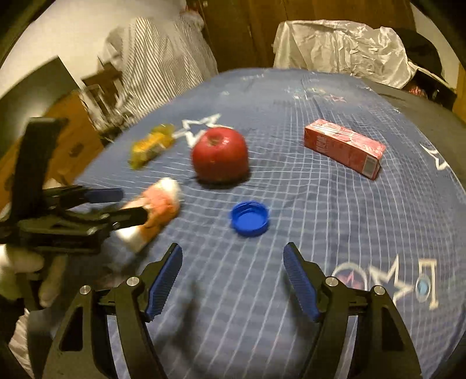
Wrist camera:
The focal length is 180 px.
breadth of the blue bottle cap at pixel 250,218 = 3.7 centimetres
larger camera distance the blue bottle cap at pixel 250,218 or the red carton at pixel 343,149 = the red carton
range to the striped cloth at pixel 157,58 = 92.4 centimetres
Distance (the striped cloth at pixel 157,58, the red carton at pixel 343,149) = 140.3 centimetres
